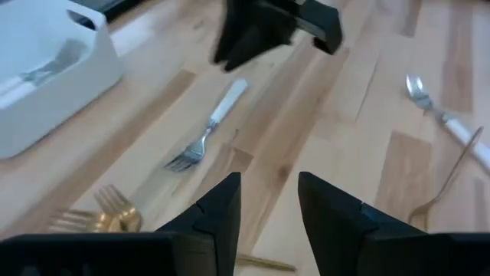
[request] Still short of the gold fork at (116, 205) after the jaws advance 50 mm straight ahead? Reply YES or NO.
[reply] YES
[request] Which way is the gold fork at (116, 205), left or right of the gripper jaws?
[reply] left
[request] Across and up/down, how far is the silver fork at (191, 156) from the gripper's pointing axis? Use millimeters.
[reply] 73 left and 57 down
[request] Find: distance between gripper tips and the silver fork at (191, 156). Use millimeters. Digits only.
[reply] 184
